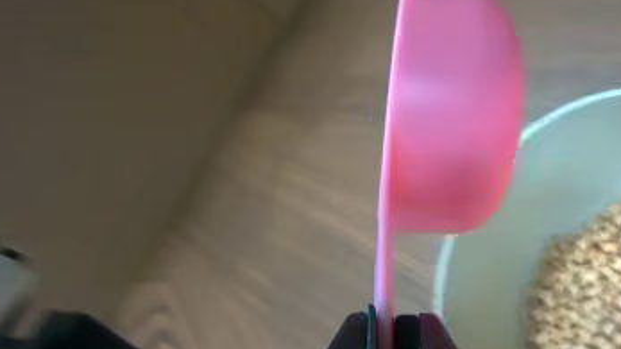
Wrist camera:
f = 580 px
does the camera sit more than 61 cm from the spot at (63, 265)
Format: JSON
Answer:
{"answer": true}
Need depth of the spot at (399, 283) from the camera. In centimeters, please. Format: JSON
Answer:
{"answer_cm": 46.8}
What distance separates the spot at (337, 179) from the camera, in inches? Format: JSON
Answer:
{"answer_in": 24.3}
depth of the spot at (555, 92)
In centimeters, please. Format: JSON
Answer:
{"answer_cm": 41.8}
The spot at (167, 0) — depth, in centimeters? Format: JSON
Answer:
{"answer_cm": 90.3}
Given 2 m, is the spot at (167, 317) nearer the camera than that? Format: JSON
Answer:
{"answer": true}
